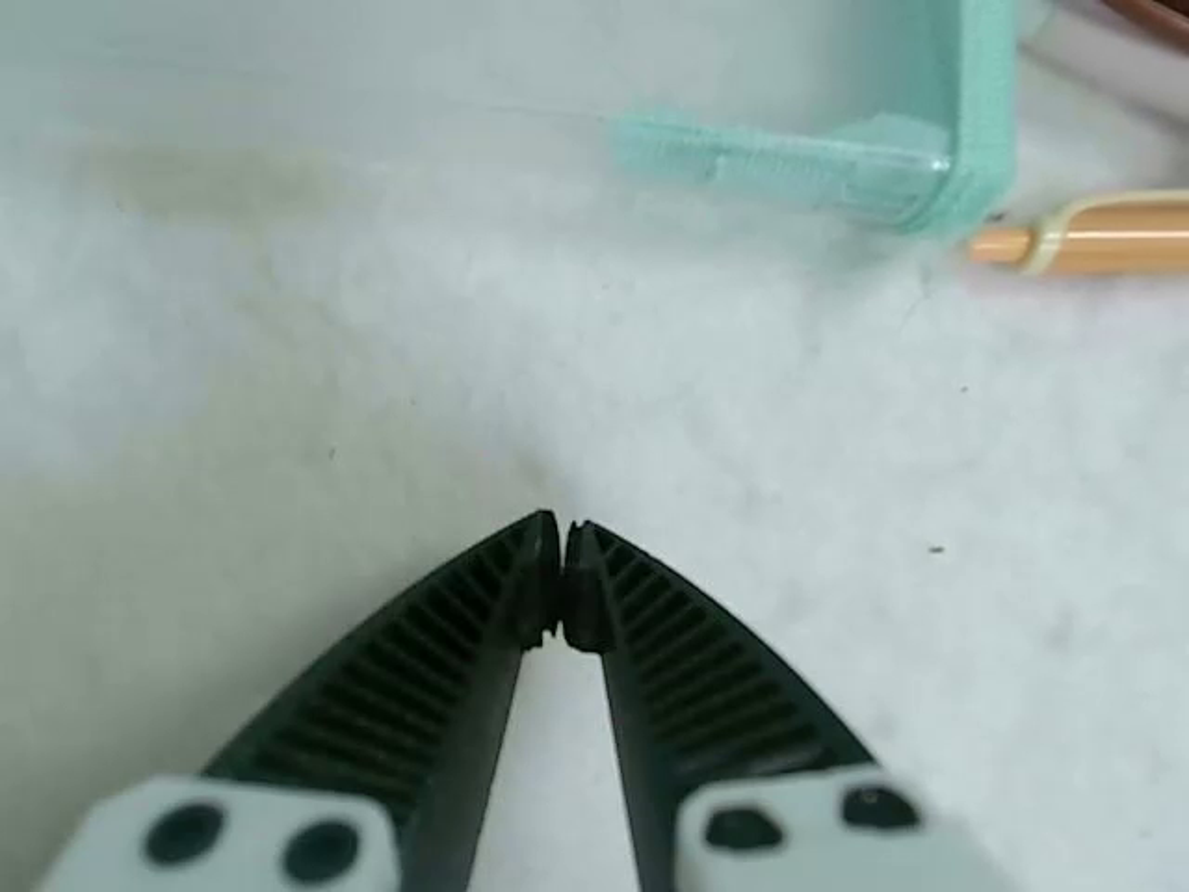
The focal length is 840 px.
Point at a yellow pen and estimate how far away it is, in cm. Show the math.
Location: (1097, 231)
Edge pixels: (1077, 199), (1077, 275)
Apparent span = 275 - 199 = 76 px
Real span ≈ 1.6 cm
Depth = focal length * real span / apparent span = 840 * 1.6 / 76 = 17.7 cm
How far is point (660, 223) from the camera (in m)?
0.189
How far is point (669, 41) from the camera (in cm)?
19.1
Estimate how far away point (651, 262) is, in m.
0.188
